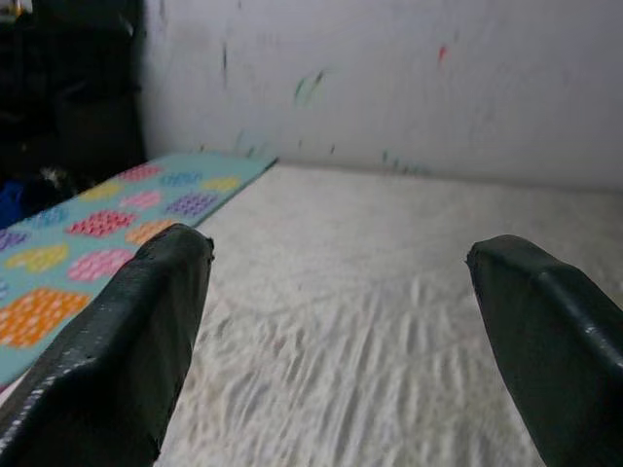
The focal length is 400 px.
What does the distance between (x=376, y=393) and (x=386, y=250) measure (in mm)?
379

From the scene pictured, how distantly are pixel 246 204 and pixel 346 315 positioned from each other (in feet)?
1.700

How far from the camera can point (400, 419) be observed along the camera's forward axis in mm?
482

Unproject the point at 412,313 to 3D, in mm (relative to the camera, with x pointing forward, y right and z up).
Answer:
(662, 169, -137)

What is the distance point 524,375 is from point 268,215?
941 millimetres

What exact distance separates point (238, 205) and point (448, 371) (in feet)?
2.274

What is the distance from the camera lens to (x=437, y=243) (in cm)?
87.4

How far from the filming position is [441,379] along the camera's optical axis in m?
0.539

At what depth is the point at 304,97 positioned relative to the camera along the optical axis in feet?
4.252

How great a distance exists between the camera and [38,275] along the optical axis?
2.519 feet

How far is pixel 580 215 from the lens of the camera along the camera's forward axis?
998 millimetres

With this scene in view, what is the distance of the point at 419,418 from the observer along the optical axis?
19.04 inches

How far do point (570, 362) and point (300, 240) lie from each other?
0.826 metres

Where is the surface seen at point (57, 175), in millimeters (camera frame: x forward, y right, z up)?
(1275, -809, 179)

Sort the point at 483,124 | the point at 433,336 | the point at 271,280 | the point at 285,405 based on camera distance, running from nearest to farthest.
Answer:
the point at 285,405, the point at 433,336, the point at 271,280, the point at 483,124

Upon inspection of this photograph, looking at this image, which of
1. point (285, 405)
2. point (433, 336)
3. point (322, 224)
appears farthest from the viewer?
point (322, 224)

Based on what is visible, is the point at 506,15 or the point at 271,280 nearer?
the point at 271,280

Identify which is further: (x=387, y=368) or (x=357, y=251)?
(x=357, y=251)

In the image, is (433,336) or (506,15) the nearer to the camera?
(433,336)

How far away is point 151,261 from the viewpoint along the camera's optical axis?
0.075 metres

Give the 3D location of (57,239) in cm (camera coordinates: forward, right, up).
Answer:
(89.6, -56.8, -1.9)

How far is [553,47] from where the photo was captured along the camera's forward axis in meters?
1.036

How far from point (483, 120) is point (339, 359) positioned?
912 millimetres
